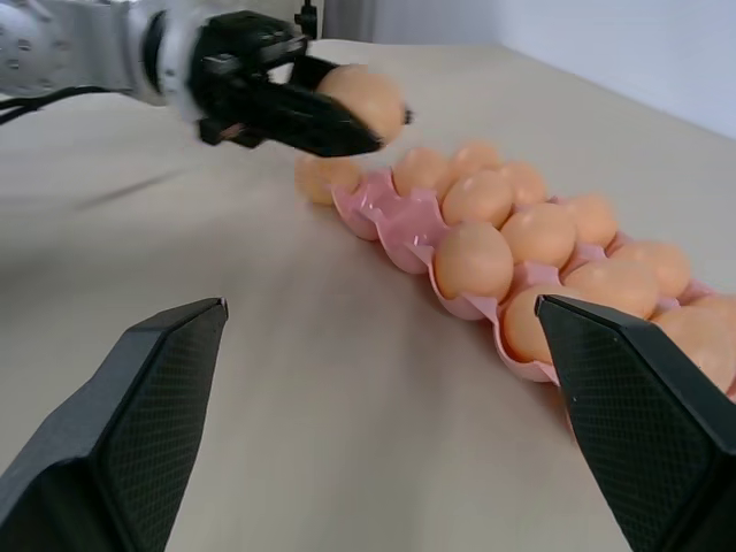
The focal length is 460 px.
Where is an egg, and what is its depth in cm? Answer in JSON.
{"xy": [474, 261], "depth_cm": 23.0}
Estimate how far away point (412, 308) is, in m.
0.26
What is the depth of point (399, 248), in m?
0.26
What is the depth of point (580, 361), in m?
0.09
